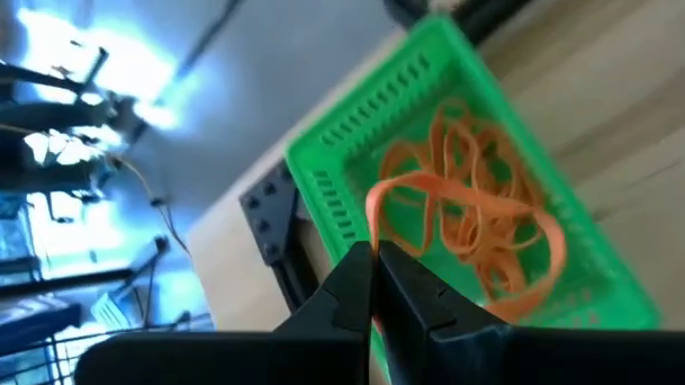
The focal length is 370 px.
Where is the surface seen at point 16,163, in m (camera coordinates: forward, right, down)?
(2.074, -1.877, -0.165)

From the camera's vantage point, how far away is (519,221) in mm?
184

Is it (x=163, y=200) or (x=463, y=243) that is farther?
(x=163, y=200)

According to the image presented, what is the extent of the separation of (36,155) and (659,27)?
9.747ft

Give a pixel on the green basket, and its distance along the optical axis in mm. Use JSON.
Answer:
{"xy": [351, 149], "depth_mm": 233}

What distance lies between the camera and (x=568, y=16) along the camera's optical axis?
184 mm

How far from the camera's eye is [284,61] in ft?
4.827

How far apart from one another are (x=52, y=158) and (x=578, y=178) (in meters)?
2.946

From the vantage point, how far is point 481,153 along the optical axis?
19.7cm

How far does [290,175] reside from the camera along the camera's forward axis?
0.258 m

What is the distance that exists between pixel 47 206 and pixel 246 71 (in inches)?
90.55

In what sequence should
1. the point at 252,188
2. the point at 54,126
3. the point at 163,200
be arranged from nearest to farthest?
the point at 252,188
the point at 163,200
the point at 54,126

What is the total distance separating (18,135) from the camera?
2.042 m

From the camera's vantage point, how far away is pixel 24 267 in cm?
287.2

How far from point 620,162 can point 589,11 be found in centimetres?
7.6

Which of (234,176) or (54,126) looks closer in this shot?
(234,176)

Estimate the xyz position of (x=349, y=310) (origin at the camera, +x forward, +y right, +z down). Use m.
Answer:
(0.064, 0.001, 0.021)

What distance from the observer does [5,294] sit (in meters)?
1.841

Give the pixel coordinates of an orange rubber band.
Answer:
(430, 198)
